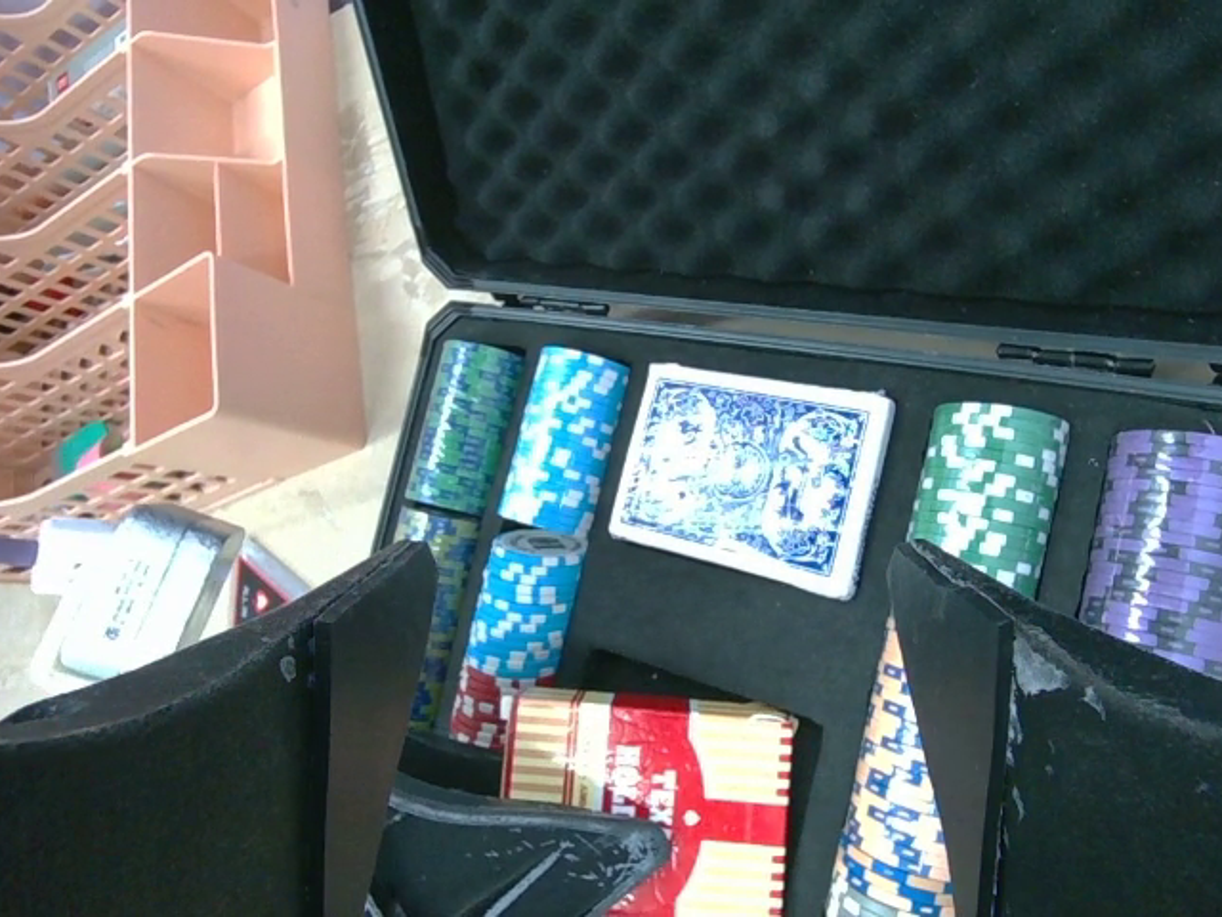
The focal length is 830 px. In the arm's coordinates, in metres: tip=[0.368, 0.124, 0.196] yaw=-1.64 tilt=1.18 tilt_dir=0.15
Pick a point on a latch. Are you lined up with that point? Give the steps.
Latch: pixel (1011, 352)
Spot straight below the gripper: (857, 601)
Error right in the picture ≈ 0.052 m
Error up in the picture ≈ 0.073 m
Picture right, in the arm's axes = (cos(yaw), sin(yaw)) = (cos(-1.64), sin(-1.64)) = (-0.069, -0.998)
Picture up, in the arm's axes = (-sin(yaw), cos(yaw)) = (0.998, -0.069)
Move = error right × picture right + error up × picture up = 0.052 × (-0.069, -0.998) + 0.073 × (0.998, -0.069) = (0.069, -0.057) m
Goal = tip + move = (0.368, 0.124) + (0.069, -0.057) = (0.437, 0.067) m
Distance to move = √(0.069² + (-0.057)²) = 0.089 m
Lined up (within 0.02 m)? 0.089 ≥ 0.02, so no
